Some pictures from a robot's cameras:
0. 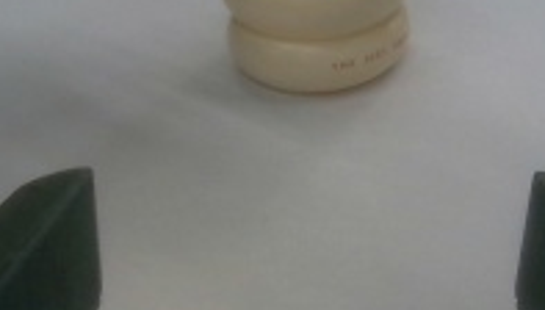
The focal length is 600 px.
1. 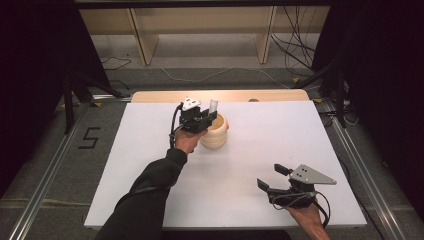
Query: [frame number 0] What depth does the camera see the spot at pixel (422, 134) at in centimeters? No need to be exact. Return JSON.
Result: {"result_cm": 31}
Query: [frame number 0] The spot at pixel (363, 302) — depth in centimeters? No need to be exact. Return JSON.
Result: {"result_cm": 23}
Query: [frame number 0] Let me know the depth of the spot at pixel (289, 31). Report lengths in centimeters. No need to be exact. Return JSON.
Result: {"result_cm": 31}
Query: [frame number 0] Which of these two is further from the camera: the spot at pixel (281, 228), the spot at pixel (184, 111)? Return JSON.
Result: {"result": "spot at pixel (184, 111)"}
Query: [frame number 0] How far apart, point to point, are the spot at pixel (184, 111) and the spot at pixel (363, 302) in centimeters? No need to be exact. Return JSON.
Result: {"result_cm": 15}
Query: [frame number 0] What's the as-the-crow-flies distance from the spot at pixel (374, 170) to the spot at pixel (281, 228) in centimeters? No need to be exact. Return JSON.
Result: {"result_cm": 6}
